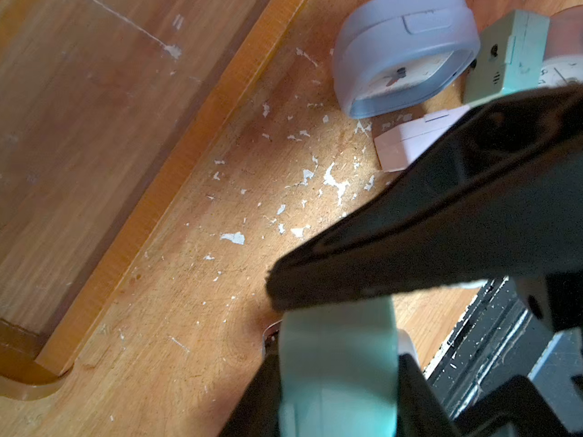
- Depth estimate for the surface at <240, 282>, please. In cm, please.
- 27.0 centimeters
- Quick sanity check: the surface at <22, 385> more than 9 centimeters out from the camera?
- Yes
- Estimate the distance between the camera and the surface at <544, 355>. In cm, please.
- 31.8 centimeters
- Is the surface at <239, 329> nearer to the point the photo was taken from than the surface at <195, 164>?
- No
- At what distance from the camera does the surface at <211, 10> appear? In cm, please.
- 23.0 centimeters
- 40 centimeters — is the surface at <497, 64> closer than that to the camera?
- Yes
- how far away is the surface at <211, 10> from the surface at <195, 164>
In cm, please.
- 11.0 centimeters
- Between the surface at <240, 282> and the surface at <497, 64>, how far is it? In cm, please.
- 26.4 centimeters
